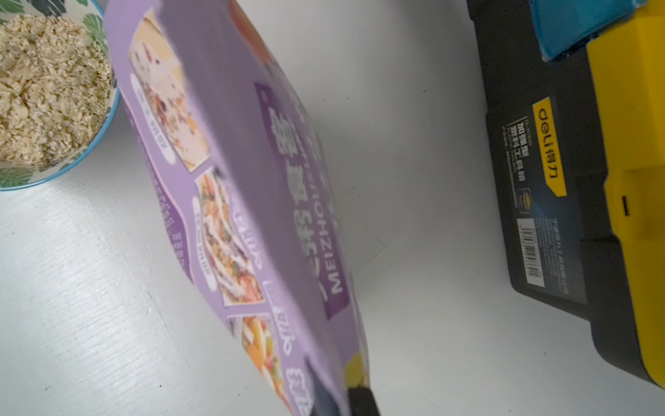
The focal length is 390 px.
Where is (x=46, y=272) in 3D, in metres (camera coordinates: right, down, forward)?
(-0.188, 0.038, 0.265)

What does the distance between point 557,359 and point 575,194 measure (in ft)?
0.512

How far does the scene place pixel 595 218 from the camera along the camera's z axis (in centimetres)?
19.6

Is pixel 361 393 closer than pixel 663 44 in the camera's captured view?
Yes

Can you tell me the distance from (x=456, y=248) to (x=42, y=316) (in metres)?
0.288

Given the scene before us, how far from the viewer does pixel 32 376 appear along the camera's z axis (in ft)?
0.863

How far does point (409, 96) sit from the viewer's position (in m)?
0.297

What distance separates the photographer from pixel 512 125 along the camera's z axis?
0.851ft

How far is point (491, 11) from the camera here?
0.874 feet

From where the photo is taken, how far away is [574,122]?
198 millimetres

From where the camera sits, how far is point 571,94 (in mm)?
194

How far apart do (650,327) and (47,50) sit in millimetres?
344

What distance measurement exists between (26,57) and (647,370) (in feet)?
1.171

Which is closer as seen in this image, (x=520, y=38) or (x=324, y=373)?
(x=324, y=373)

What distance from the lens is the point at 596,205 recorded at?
19.3 cm

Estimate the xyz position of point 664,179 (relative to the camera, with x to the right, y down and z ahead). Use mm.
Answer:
(131, -11, 150)

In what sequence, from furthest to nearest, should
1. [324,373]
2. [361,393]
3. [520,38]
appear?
1. [520,38]
2. [361,393]
3. [324,373]

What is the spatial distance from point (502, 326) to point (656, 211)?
168 mm

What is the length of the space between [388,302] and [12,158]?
257 millimetres

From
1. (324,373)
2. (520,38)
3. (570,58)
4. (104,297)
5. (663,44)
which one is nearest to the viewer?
(324,373)

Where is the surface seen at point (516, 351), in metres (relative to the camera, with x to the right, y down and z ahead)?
(0.141, 0.101, 0.302)

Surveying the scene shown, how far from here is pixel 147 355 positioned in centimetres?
27.2

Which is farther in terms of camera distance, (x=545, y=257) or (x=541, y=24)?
(x=545, y=257)
